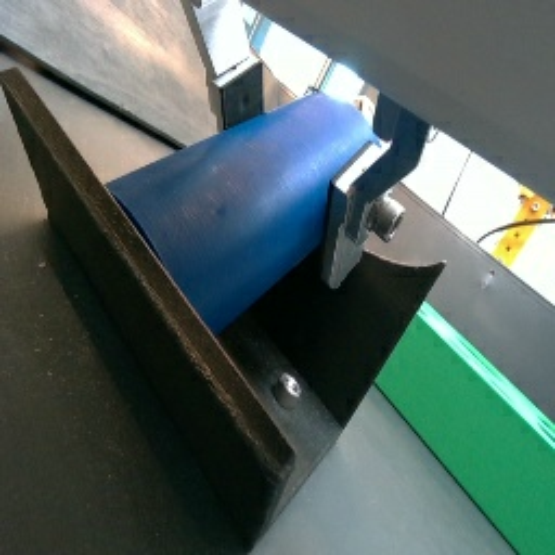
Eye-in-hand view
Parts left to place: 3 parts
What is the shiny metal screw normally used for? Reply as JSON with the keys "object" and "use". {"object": "screw", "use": "fastening parts together"}
I'm checking: the fixture located at (174,371) further than 10 centimeters from the camera? Write 1 for yes and 0 for no. 0
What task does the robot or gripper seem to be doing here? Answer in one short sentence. It seems to be placing an object into a holder or lifting it out.
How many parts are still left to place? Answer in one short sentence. There are 3 parts left to place.
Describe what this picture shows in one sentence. A blue cylinder sits between two metal gripper fingers at a black holder with upright sides, with a bright green block off to the right.
